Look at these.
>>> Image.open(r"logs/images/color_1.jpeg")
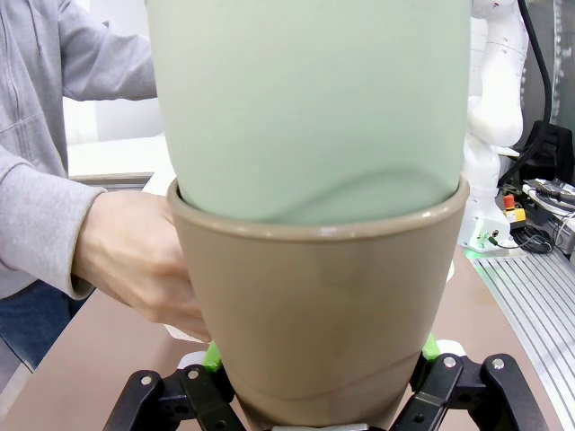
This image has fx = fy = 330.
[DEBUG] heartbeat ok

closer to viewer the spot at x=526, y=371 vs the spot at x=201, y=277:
The spot at x=201, y=277
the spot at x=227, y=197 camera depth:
64 mm
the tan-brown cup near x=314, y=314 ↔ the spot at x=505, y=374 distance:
66 mm
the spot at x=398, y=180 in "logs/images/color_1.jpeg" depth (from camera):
61 mm
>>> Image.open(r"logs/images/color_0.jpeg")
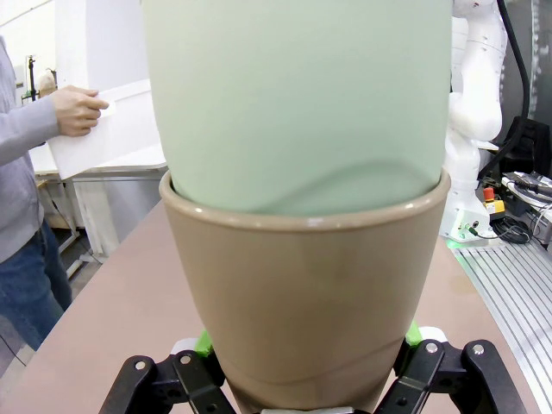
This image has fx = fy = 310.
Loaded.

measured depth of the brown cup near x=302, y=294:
68 mm
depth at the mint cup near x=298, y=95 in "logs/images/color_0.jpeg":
54 mm
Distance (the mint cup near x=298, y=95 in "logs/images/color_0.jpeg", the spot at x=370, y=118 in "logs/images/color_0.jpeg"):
15 mm
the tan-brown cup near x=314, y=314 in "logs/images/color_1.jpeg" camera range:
66 mm
